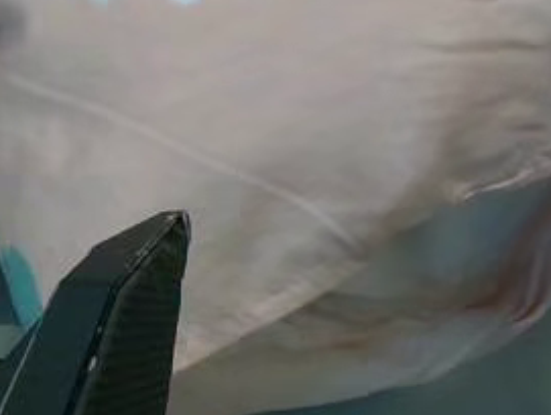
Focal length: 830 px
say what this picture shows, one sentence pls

A dark gripper finger in front of a large, pale, wrinkled sheet of what looks like fabric.

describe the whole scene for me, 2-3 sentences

A pale, creased sheet that looks like cloth fills most of the view, with a thin lighter line running diagonally across it. A dark, angular gripper finger pokes up from the lower left, with a bit of teal at the left edge. The background at the lower right is a dull grey-green, and the image is fairly blurry.

Say the depth of the point at (281, 261). [cm]

23.8 centimetres.

How far from the camera would you say the point at (371, 204) is (cm)?

23.3 centimetres.

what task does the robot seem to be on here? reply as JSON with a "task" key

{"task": "possibly handling or approaching a piece of pale fabric"}

At what distance from the camera does the point at (360, 39) appear (cm)?

24.0 centimetres.

depth from camera for the spot seen at (389, 1)
[cm]

24.3 centimetres.

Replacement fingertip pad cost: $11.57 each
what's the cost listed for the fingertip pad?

$11.57 each

